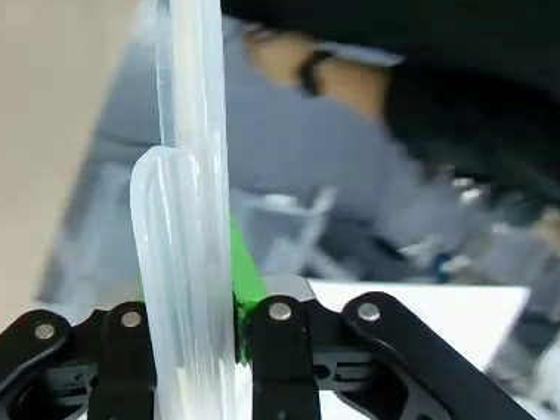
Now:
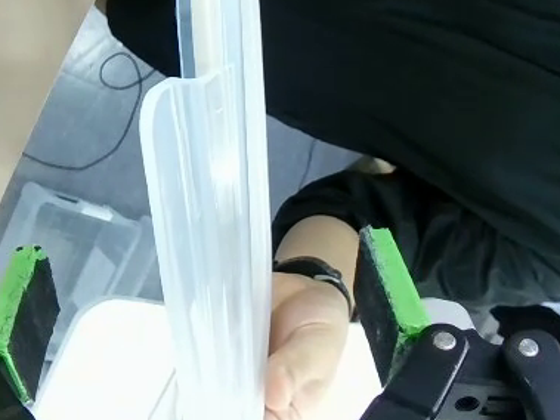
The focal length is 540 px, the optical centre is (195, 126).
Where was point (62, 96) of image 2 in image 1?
[134, 76]
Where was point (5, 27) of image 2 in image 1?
out of view
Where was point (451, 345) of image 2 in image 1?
on the gripper
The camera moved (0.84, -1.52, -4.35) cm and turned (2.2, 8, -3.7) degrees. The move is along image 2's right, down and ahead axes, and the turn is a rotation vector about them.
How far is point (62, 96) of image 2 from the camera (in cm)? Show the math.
Same point in image 1: (134, 76)
Lens distortion: small
With the camera's turn undone = (134, 76) rotated by (-2.2, -8, 3.7) degrees = (59, 89)
Shift in y = 89 − 96 = -7 px, too small to triangulate
Depth ≈ 151.5 cm
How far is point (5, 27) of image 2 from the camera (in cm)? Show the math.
Same point in image 1: out of view, so can't triangulate
Depth ≈ 51.0 cm
